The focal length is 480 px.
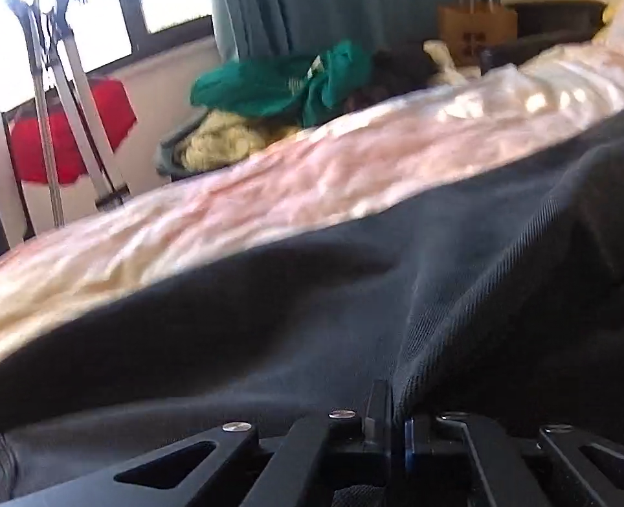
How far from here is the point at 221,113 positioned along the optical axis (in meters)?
1.459

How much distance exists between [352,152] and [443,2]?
1.598m

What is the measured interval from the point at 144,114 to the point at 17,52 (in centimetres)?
60.4

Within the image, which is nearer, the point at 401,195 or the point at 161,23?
the point at 401,195

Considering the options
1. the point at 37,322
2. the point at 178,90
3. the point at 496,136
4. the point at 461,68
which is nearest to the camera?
the point at 37,322

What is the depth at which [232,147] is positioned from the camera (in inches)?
54.69

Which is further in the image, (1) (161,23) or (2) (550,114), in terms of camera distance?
(1) (161,23)

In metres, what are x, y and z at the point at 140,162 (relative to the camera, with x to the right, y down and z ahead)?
(-0.625, -0.327, 1.640)

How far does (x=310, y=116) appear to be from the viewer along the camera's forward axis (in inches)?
54.49

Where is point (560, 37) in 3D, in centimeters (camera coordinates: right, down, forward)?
(69.8, -64.9, 117.0)

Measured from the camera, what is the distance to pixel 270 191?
51.1 cm

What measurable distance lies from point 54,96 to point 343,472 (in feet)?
4.192

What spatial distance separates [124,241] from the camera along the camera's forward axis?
1.589 feet

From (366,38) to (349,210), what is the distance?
4.859 ft

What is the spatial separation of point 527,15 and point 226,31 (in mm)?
1163

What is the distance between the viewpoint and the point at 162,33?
1594 mm

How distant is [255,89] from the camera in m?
1.445

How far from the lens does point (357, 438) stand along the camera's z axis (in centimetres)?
9.9

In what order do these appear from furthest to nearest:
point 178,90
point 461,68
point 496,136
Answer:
point 178,90
point 461,68
point 496,136

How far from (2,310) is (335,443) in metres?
0.453

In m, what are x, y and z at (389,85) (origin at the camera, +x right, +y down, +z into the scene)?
(0.211, -0.487, 1.323)

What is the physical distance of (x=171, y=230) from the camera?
1.574 feet
